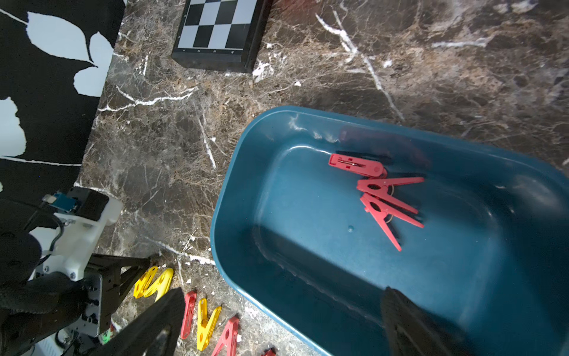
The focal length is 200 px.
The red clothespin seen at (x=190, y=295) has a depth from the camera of 272 mm.
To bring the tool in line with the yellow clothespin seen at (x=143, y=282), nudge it left.
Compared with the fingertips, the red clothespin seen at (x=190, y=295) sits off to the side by 125 mm to the left.
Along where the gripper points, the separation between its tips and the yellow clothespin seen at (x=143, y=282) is 144 mm.
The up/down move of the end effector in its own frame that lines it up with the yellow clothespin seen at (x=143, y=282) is 174 mm down.
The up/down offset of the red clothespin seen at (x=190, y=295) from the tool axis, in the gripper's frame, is 162 mm down.
